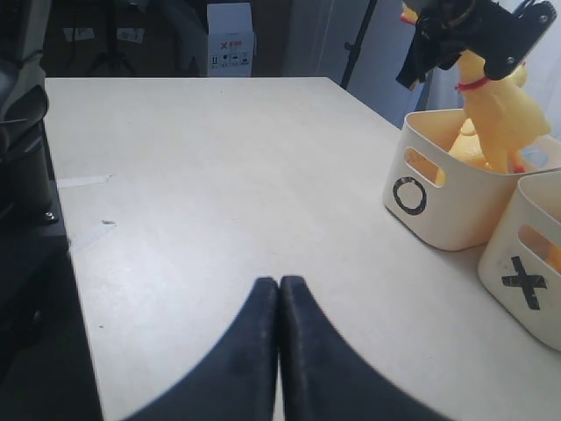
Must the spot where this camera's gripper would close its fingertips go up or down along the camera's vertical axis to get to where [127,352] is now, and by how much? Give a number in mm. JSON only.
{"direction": "down", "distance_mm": 119}

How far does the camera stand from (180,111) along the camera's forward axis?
84.5cm

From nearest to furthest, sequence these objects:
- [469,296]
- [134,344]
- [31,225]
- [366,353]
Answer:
[134,344] < [366,353] < [31,225] < [469,296]

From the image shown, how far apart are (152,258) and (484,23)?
44.1 cm

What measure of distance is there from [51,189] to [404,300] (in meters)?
0.480

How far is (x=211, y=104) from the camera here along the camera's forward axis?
89.7cm

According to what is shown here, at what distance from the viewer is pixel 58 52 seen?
1.720 m

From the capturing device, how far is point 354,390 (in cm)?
6.6

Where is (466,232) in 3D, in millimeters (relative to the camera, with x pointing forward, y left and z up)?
(597, -257, -56)

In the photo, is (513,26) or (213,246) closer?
(513,26)

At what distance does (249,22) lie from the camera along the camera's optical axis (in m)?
1.816

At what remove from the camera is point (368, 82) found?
1.586 meters

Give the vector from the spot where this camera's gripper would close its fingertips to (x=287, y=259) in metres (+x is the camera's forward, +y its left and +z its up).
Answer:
(0.432, -0.010, -0.054)

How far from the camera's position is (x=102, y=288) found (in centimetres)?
46.5

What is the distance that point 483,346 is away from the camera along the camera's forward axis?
49.1 cm

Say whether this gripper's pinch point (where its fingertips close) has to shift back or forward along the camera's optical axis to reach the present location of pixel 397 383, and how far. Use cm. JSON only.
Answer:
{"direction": "forward", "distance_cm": 31.2}

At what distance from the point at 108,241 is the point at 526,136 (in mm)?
538

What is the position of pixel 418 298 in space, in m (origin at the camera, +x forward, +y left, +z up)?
(0.536, -0.172, -0.132)

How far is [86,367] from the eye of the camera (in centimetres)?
39.4

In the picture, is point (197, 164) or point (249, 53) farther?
point (249, 53)

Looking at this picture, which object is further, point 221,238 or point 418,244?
point 418,244

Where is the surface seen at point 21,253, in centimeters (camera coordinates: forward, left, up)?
(48.6, 28.8, -6.8)

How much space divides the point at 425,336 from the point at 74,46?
1.759m

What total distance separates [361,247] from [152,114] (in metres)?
0.470

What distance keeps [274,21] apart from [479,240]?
1.653m

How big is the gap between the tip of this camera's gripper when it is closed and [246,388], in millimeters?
53

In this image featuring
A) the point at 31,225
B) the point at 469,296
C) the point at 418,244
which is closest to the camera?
the point at 31,225
